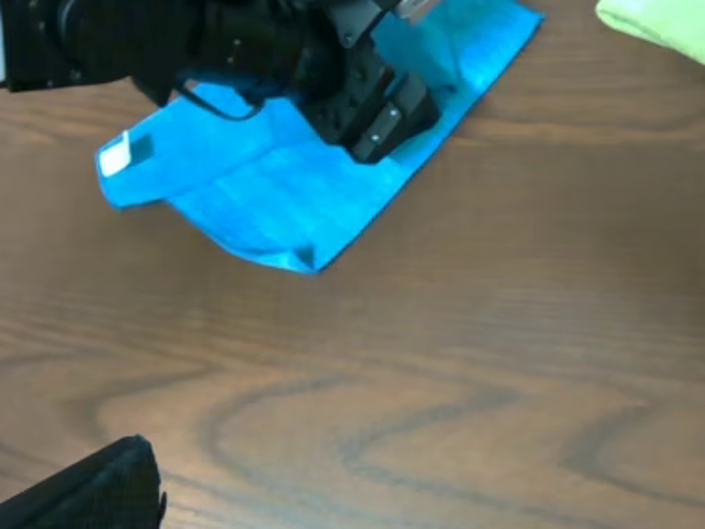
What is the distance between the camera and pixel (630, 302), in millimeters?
358 millimeters or so.
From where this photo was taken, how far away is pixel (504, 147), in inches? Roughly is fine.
17 inches or so.
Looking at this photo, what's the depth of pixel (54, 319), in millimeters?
It's about 479 millimeters away.
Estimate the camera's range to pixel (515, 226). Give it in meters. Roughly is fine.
Its depth is about 0.40 meters.
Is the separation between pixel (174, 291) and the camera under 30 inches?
Yes
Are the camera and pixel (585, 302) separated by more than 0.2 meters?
Yes
